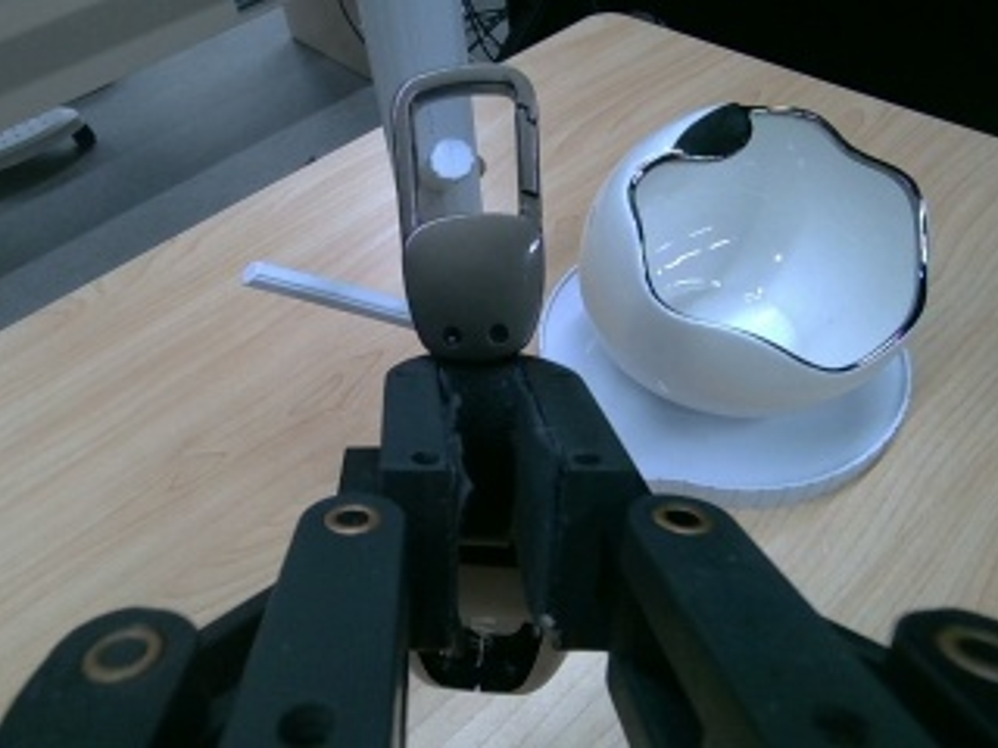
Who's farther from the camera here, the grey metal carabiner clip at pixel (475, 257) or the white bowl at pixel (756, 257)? white bowl
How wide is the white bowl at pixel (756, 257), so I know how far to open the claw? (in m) 0.134
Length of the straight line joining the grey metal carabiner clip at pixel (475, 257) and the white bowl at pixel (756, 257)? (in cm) 27.6
